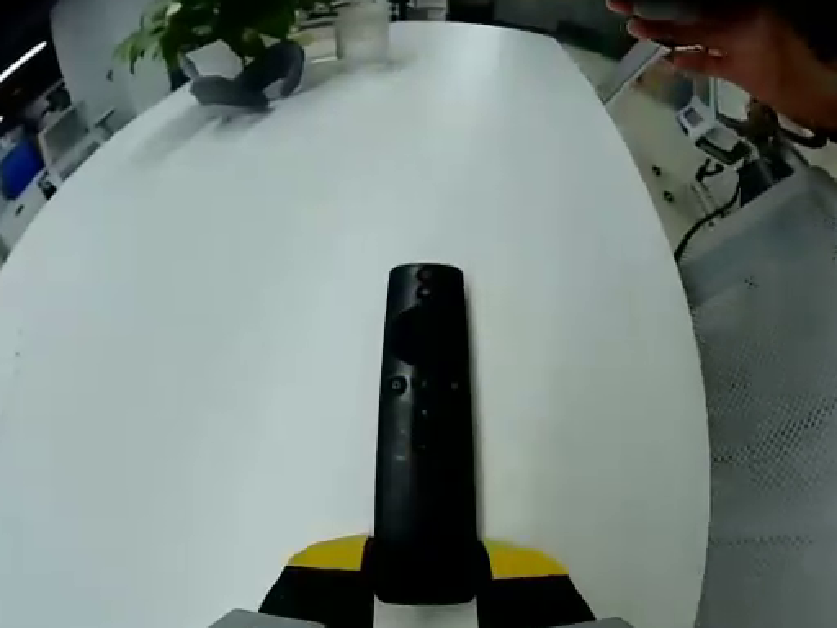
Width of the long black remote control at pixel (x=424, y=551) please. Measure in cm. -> 3.4 cm
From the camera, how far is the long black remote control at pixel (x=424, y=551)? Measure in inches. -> 4.1 in
